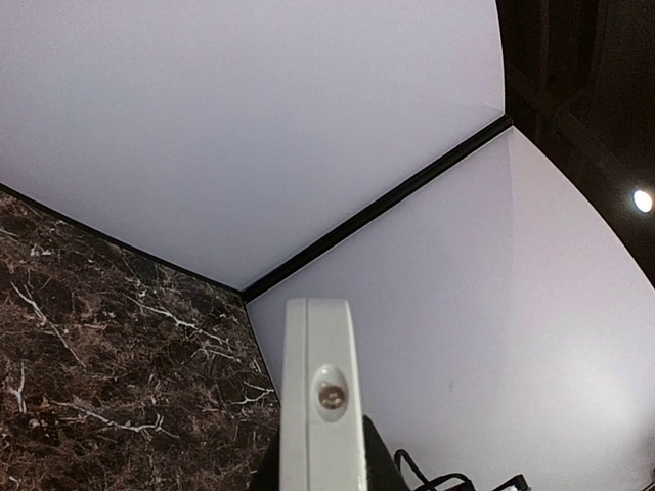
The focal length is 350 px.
Okay, how far behind pixel (143, 354) does pixel (513, 21) sit?
A: 0.366 m
B: 1.694 m
C: 0.787 m
D: 3.645 m
B: 1.694 m
What is the distance between the camera and pixel (291, 403)?
A: 0.065 m
B: 0.275 m
C: 0.031 m
D: 0.133 m
A: 0.065 m
distance from pixel (291, 144) to pixel (462, 378)?
A: 0.283 m
B: 0.426 m
C: 0.642 m
D: 0.188 m
C: 0.642 m
Estimate how far pixel (258, 298) lies from pixel (392, 133) in the physical scene.
A: 1.140 m
B: 0.625 m
B: 0.625 m
What's the range from the camera to pixel (392, 133)?
A: 0.776 m
B: 0.522 m
C: 0.351 m
D: 0.236 m
A: 0.776 m
How much further from the camera does pixel (258, 298) appear to be than pixel (462, 378)?
A: 0.341 m
B: 0.725 m
A: 0.341 m
What's the camera depth reading for pixel (291, 144)?
A: 0.688 m
B: 0.453 m
A: 0.688 m
